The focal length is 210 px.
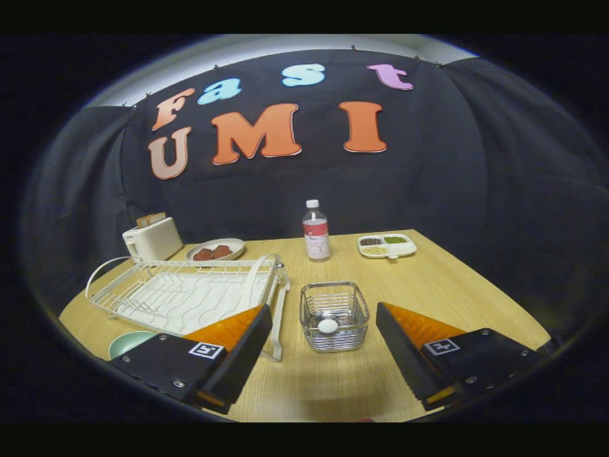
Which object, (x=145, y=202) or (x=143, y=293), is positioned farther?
(x=145, y=202)

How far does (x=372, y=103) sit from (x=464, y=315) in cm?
78.9

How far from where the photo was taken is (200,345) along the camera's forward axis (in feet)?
0.238

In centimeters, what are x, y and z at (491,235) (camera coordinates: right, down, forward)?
(79.5, 2.4, 61.4)

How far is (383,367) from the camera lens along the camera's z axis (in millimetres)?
188

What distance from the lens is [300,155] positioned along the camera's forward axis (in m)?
0.696

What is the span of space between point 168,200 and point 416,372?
105.6cm

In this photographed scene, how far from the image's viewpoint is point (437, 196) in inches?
25.63

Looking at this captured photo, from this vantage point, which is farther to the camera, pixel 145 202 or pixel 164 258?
pixel 145 202

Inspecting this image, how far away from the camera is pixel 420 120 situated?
1.938 ft

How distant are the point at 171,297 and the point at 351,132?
2.571 feet

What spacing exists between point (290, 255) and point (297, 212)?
0.746 feet

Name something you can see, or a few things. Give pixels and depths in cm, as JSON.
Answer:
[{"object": "wooden table", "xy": [464, 298], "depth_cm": 27.9}, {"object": "white divided tray", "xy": [387, 245], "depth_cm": 53.5}, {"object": "shallow dish", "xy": [217, 248], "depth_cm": 63.5}]

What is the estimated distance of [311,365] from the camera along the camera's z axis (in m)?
0.210

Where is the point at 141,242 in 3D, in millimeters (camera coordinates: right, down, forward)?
(-519, 44, 505)

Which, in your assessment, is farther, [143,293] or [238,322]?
[143,293]

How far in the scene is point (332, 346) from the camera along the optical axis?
21.7cm

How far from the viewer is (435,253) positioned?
483 mm
